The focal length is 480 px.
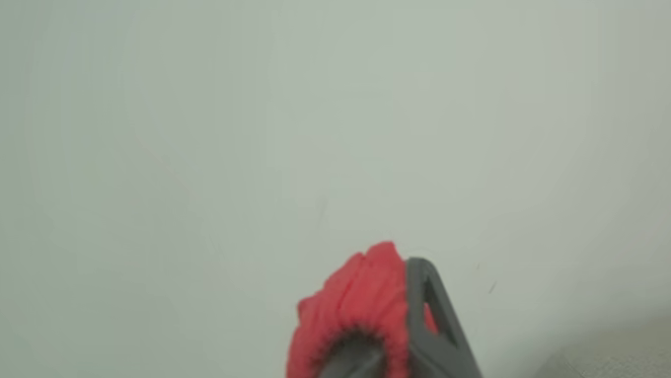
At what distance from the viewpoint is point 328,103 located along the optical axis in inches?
22.14

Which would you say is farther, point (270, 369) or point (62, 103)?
point (270, 369)

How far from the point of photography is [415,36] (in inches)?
22.69

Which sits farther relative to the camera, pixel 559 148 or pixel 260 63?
pixel 559 148

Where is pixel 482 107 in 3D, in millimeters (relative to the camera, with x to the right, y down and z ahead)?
(194, -107, 619)

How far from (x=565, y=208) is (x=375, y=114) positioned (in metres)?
0.34

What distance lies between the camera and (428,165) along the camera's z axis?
61.3 centimetres

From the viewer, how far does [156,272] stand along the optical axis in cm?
53.9

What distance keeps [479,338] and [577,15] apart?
0.48 m

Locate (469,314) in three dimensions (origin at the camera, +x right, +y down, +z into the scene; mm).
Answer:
(202, 186, 673)

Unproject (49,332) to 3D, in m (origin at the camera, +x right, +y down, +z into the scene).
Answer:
(-0.302, 0.152, 0.516)

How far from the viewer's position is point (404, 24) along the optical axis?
0.57 metres

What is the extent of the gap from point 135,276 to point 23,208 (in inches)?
4.82

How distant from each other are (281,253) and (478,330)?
13.05 inches

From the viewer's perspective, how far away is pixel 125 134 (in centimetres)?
50.8

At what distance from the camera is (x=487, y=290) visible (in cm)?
67.8

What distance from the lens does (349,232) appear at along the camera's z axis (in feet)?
1.96

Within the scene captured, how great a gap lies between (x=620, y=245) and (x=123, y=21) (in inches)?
30.29

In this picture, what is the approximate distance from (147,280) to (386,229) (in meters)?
0.29

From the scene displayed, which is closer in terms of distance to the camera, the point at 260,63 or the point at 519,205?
the point at 260,63

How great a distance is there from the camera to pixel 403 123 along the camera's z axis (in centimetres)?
59.2
